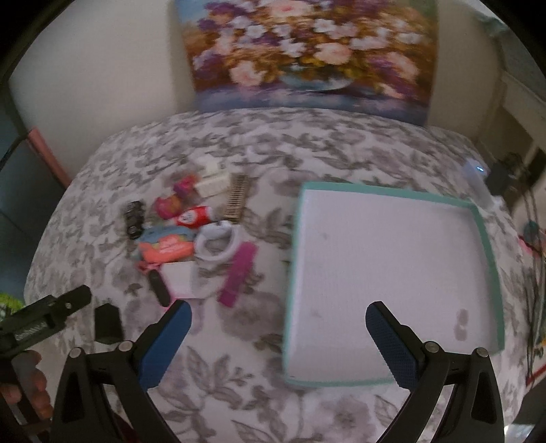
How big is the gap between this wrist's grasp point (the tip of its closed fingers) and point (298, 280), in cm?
10.1

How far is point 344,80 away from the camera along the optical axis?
13.69 inches

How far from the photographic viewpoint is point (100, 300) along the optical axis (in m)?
0.238

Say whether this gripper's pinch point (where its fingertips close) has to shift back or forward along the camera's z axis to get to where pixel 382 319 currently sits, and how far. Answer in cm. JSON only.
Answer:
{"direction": "back", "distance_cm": 4.7}

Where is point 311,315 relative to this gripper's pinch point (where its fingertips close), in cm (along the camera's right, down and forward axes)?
(3.6, 4.3, 8.0)

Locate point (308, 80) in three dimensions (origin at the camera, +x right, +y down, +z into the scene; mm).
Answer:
(72, -360, 367)

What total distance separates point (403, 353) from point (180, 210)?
0.317m

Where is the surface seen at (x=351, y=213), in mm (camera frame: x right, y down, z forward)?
(99, -35, 264)

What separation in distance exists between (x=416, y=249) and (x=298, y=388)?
21.7cm

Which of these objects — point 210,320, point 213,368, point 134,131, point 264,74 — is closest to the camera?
point 213,368

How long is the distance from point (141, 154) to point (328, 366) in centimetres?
57.6

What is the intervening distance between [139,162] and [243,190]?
327 mm

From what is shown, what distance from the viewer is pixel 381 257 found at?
0.756 feet

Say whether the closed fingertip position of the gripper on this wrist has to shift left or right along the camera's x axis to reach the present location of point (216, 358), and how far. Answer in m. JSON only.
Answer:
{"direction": "left", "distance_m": 0.067}

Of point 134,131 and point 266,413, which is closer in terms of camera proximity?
point 266,413

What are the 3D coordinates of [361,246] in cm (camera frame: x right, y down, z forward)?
(10.3, 0.7, 24.1)

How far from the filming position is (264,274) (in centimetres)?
24.0

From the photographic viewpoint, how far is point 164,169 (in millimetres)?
365

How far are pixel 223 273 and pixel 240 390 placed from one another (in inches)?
5.46

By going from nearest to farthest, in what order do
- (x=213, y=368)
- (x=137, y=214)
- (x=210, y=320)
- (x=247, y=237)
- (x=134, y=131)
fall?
(x=213, y=368) < (x=210, y=320) < (x=247, y=237) < (x=137, y=214) < (x=134, y=131)

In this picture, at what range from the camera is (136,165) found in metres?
0.397

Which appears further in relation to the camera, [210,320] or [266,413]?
[210,320]

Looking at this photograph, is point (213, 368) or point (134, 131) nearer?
point (213, 368)

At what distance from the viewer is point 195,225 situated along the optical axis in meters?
0.275

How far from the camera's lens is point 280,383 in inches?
7.02

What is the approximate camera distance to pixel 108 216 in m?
0.325

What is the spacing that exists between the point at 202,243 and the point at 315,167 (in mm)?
206
